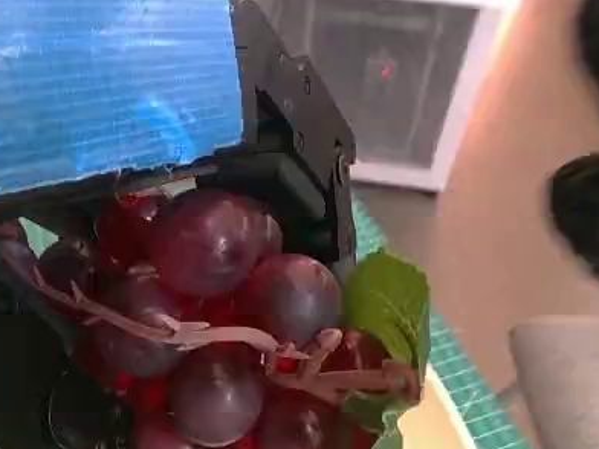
How far is point (474, 275) from point (427, 190)? Answer in meters. Digits only. 0.36
Given point (474, 275) and point (427, 190), return the one closer to the camera. point (474, 275)
how much deeper in the frame is point (472, 326) than point (598, 402)
Answer in meters. Digits only. 0.67
Which one is closer up, point (364, 16) or point (544, 382)? point (544, 382)
What's the straight distance from point (338, 71) over to point (364, 16)? Answer in meters. Digits only. 0.15
Quick one: depth of point (338, 71)? Answer in meters. Digits only. 1.57
Kindly provide the distance between point (472, 326) and point (544, 382). Answer in meters. Digits only. 0.66
